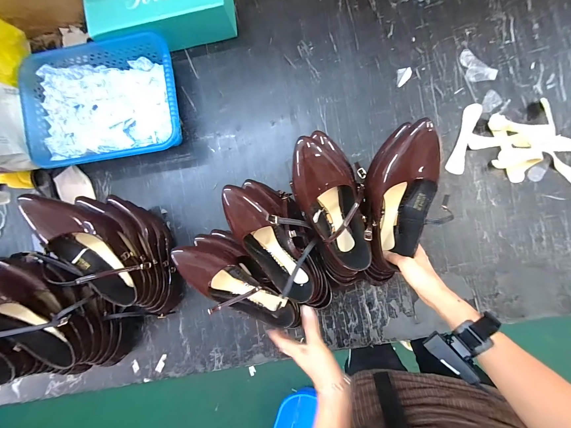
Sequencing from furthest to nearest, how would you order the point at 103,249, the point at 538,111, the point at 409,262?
the point at 538,111, the point at 103,249, the point at 409,262

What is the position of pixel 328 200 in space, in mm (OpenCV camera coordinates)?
(67, -21, 375)

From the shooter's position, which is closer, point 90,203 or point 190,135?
point 90,203

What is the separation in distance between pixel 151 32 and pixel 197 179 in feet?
0.979

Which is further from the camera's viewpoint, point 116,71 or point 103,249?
point 116,71

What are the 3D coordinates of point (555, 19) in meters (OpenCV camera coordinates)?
(0.563, -0.406, 0.505)

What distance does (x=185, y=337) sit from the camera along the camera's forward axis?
22.71 inches

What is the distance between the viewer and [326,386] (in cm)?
33.1

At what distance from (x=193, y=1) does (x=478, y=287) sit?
82.0cm

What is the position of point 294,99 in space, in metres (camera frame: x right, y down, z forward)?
(0.021, -0.258, 0.546)

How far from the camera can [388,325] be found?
538mm

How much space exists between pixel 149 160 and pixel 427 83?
2.135 feet

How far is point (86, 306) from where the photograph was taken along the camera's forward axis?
0.475 metres

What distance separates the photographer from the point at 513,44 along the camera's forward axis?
50.9 centimetres

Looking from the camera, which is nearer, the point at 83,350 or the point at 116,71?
the point at 83,350

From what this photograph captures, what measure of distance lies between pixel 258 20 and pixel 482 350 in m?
0.730

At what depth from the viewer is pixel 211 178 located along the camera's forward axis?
0.564 m

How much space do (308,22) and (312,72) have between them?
111 mm

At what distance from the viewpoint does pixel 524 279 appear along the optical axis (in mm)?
515

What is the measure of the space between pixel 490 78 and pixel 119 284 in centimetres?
87.1

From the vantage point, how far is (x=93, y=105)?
542mm

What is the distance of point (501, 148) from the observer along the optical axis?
0.504 metres

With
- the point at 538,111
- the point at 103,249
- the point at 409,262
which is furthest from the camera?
the point at 538,111
